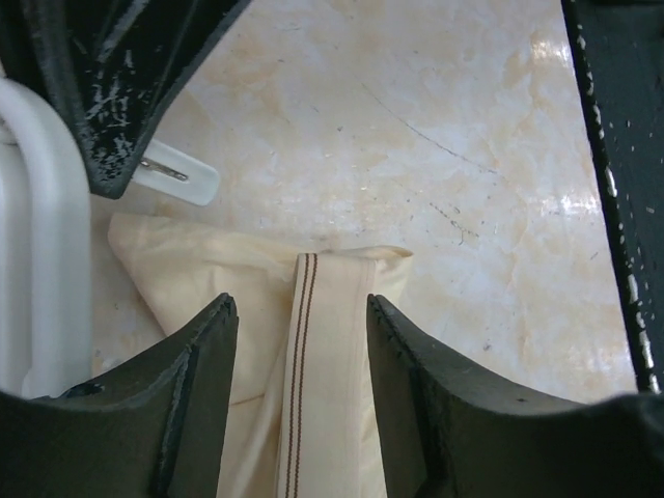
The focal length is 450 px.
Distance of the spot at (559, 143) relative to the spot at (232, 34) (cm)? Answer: approx 20 cm
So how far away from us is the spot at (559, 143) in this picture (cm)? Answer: Somewhere near 28 cm.
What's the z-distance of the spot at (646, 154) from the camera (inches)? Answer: Estimated at 11 in.
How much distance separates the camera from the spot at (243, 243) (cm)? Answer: I'd estimate 22 cm.
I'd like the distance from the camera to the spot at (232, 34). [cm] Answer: 24 cm from the camera.
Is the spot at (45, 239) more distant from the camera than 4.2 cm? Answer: yes
